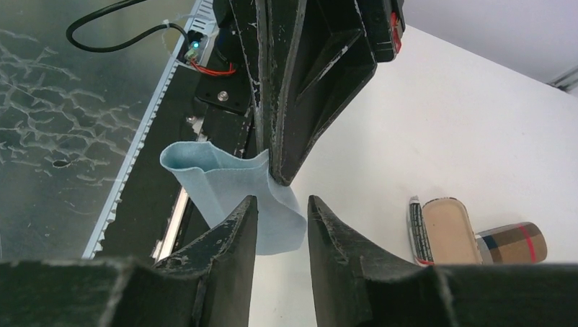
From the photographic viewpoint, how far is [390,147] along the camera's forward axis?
0.48 meters

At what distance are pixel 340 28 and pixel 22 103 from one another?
1.217 ft

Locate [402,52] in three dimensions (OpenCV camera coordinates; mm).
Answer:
(215, -210, 589)

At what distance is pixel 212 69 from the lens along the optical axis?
0.43 meters

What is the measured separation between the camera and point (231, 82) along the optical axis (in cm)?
42.6

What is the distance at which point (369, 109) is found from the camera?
50.3 centimetres

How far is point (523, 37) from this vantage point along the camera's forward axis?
2.270ft

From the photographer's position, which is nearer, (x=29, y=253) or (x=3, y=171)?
(x=29, y=253)

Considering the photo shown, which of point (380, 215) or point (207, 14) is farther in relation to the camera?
point (207, 14)

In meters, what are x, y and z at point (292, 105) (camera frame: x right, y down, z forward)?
(0.001, -0.025, 0.132)

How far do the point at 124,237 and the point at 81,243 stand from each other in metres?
0.04

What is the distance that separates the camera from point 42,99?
1.131ft

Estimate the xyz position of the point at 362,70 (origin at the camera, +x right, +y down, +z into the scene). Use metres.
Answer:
(0.038, -0.048, 0.160)

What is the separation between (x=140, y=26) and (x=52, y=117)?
0.17m

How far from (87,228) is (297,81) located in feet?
0.95

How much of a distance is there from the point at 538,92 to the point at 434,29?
0.878ft

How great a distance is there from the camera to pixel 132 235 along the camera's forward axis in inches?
12.51

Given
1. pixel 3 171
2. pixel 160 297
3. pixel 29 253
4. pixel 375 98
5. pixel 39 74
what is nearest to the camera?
pixel 160 297

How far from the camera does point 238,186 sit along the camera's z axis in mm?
139

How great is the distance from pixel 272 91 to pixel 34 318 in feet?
0.36

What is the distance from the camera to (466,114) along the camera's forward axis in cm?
57.6

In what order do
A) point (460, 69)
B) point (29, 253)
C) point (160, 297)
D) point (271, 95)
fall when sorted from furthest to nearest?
1. point (460, 69)
2. point (29, 253)
3. point (271, 95)
4. point (160, 297)
